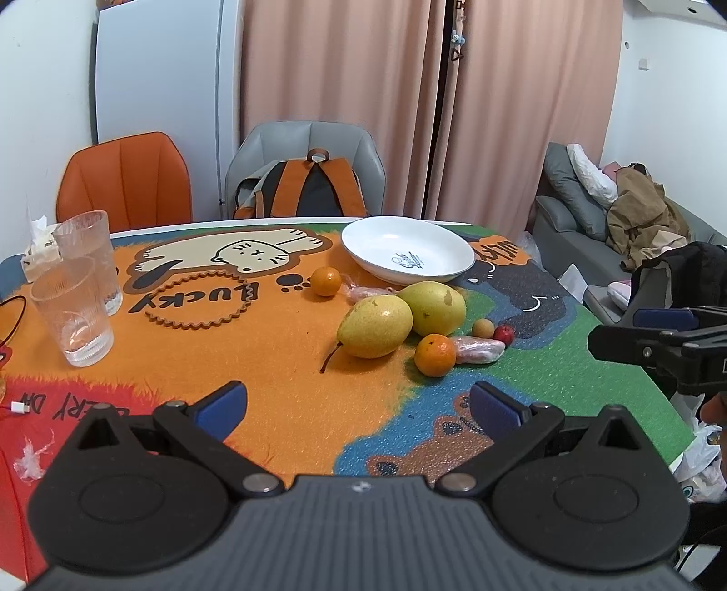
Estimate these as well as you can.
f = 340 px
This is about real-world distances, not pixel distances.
The vector from the spot at x=314, y=395 to the spot at x=476, y=128 has a length of 1.832 meters.
The vector from the spot at x=224, y=72 to the spot at x=570, y=216 has a length of 2.092 meters.
The vector from the spot at x=343, y=440 to the spot at x=501, y=242 has a length of 0.568 meters.
From the viewpoint of this photo, the spot at x=343, y=440 is 0.269 meters away.
